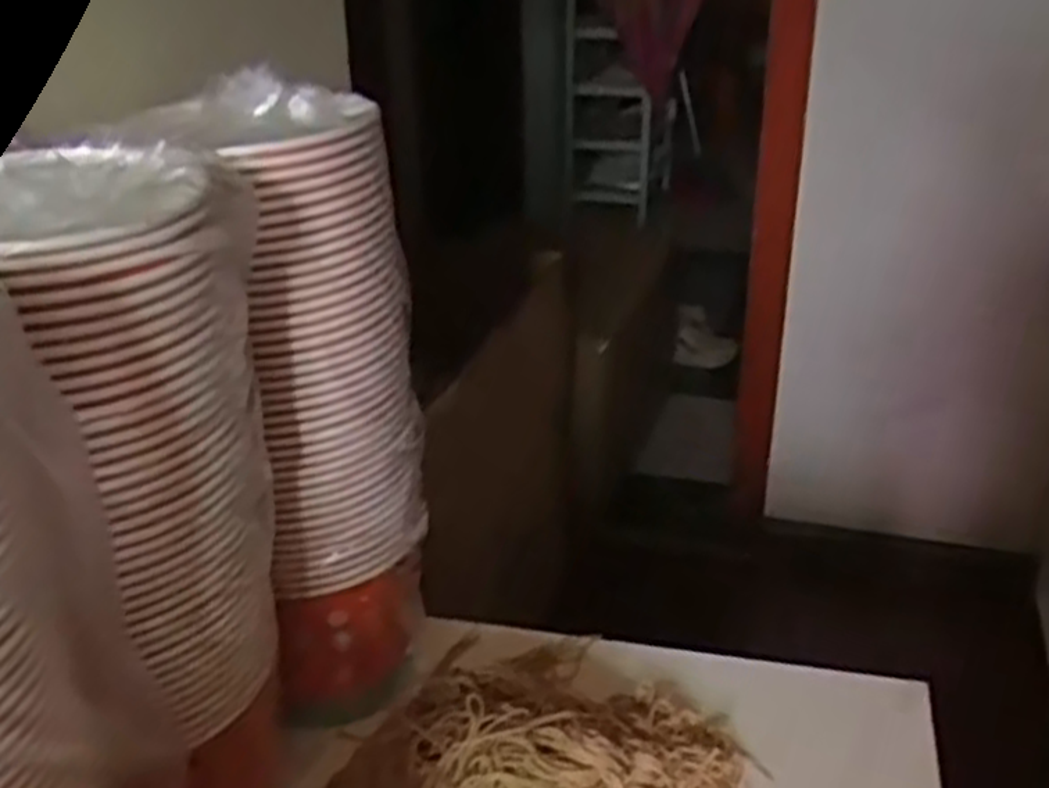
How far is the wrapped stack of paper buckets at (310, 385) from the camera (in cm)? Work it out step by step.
Edges: (223, 74), (393, 687)
True size ≈ 41.9 cm
Apparent size = sqrt((393 - 223)^2 + (687 - 74)^2) = 636 px
Focal length ≈ 1040 px
Depth = focal length * true size / apparent size = 1040 * 41.9 / 636 = 68.5 cm
